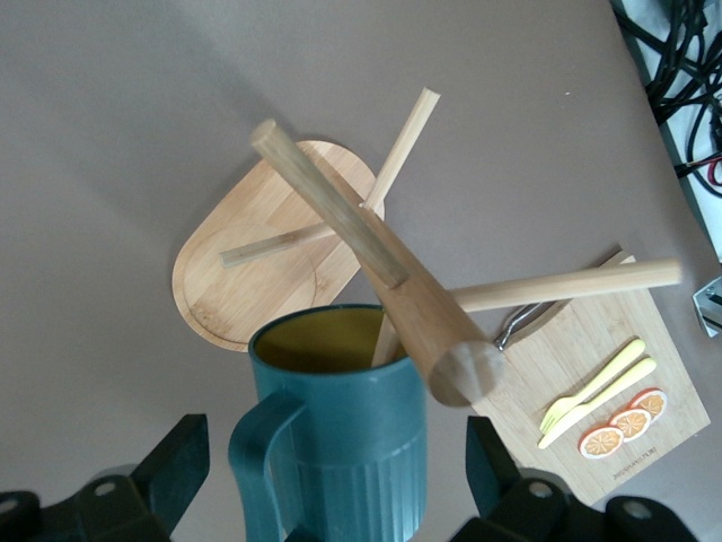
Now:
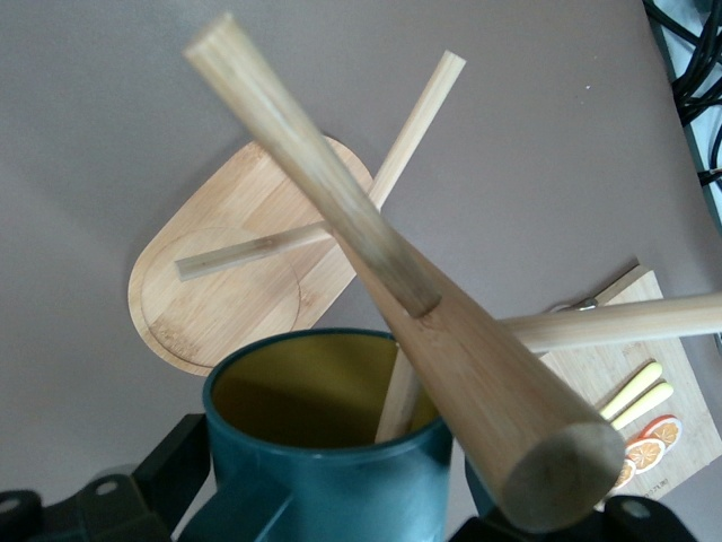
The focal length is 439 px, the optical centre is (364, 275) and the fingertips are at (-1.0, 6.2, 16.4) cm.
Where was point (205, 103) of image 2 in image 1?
[234, 119]
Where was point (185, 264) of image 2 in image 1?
[227, 256]
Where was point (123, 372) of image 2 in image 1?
[168, 347]
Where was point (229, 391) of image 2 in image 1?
[265, 349]
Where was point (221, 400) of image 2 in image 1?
[259, 354]
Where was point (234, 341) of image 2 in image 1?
[260, 320]
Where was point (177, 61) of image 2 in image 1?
[211, 87]
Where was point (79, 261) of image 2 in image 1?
[132, 254]
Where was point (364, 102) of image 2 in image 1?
[368, 113]
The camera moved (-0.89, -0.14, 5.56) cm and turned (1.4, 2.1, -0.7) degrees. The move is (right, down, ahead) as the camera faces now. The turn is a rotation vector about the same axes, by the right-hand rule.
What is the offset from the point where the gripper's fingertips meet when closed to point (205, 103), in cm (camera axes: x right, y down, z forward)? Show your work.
Same point in image 1: (234, 119)
Lens distortion: small
Without the rotation = (234, 119) rotated by (-1.4, -2.1, 0.7) degrees = (219, 128)
Parallax in y = 128 - 103 = 25 px
Pixels from centre = 128 - 275 = -147 px
Depth = (focal length · move down - pixels from centre · move ahead) / parallax = (439 · (-0.14) - (-147) · 5.56) / 25 = (-61.46 - (-817.32)) / 25 = 755.86 / 25 = 30.2 cm
Right of the camera ≈ -11.0 cm
Down from the camera ≈ -12.0 cm
From the fingertips = (right, down, depth) - fingertips = (-11.0, -12.0, 30.2) - (-1.0, 6.2, 16.4) = (-10.0, -18.2, 13.8) cm
If I closed now, would that point be between the fingertips? no
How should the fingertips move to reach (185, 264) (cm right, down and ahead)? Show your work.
Same point in image 1: (227, 256)
Lens distortion: small
Without the rotation = (227, 256) rotated by (-1.4, -2.1, 0.7) degrees = (209, 265)
Parallax in x = 209 - 185 = 24 px
Pixels from centre = 209 - 364 = -155 px
Depth = (focal length · move right - pixels from centre · move ahead) / parallax = (439 · (-0.89) - (-155) · 5.56) / 24 = (-390.71 - (-861.8)) / 24 = 471.09 / 24 = 19.6 cm
Right of the camera = (x - centre x) · depth / focal length = (185 - 364) · 19.6 / 439 = -8.0 cm
Down from the camera = (y - centre y) · depth / focal length = (264 - 275) · 19.6 / 439 = -0.5 cm
From the fingertips = (right, down, depth) - fingertips = (-8.0, -0.5, 19.6) - (-1.0, 6.2, 16.4) = (-7.0, -6.7, 3.2) cm
If I closed now, would that point be between the fingertips? no
